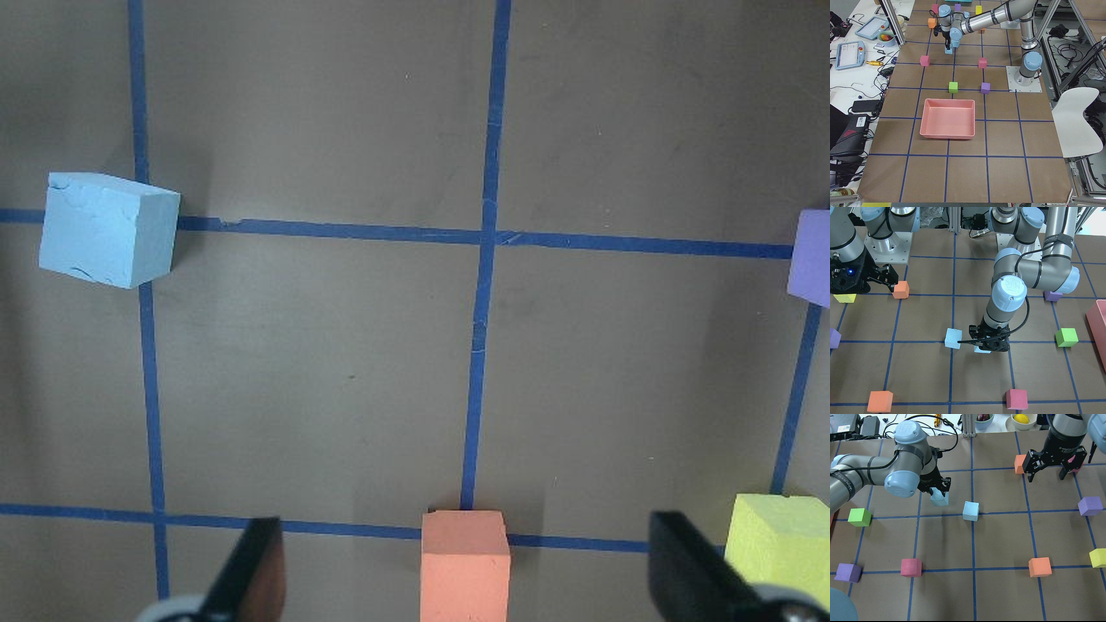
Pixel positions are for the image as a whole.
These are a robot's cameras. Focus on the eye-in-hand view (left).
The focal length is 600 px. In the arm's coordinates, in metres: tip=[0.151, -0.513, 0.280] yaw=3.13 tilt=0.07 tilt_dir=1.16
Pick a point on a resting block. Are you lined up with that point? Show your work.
Resting block: at (108, 229)
Going straight down, the gripper lands at: (446, 328)
Error right in the picture ≈ -0.210 m
Error up in the picture ≈ 0.078 m
Picture right, in the arm's axes = (cos(yaw), sin(yaw)) = (cos(3.13), sin(3.13)) = (-1.000, 0.012)
Picture up, in the arm's axes = (-sin(yaw), cos(yaw)) = (-0.012, -1.000)
Move = error right × picture right + error up × picture up = -0.210 × (-1.000, 0.012) + 0.078 × (-0.012, -1.000) = (0.209, -0.081) m
Goal = tip + move = (0.151, -0.513) + (0.209, -0.081) = (0.360, -0.594) m
Distance to move = √(0.209² + (-0.081)²) = 0.224 m
Lined up (within 0.02 m)? 0.224 ≥ 0.02, so no
